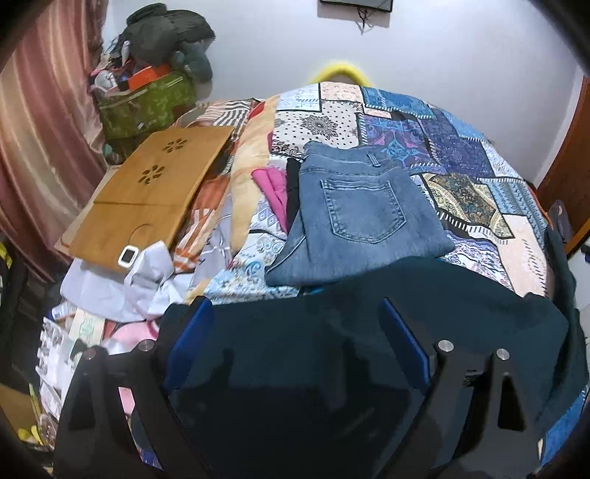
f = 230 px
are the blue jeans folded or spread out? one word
folded
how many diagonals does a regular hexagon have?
nine diagonals
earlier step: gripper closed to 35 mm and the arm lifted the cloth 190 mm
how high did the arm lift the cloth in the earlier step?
190 mm
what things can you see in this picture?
folded jeans, dark cloth, patchwork bedspread, wooden board, curtain, green bag, black gripper
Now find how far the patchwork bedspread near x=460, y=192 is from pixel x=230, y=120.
28.5 in
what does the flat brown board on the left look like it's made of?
it looks like it's made of wood.
